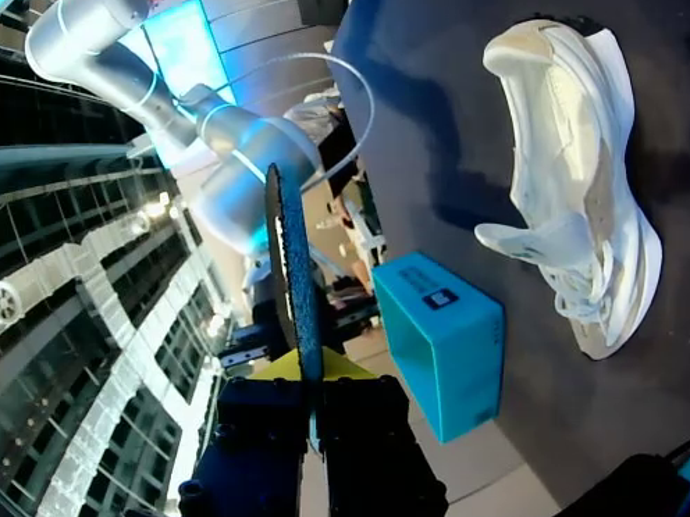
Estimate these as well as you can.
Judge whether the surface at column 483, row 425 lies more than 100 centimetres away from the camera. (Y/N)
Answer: N
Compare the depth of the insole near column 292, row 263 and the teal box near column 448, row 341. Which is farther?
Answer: the teal box
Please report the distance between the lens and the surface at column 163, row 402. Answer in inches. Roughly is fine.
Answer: 140 inches
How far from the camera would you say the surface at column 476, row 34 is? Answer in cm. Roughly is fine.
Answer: 25 centimetres
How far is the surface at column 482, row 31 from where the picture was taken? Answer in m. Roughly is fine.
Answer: 0.24 metres
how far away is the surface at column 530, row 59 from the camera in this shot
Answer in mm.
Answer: 117 millimetres
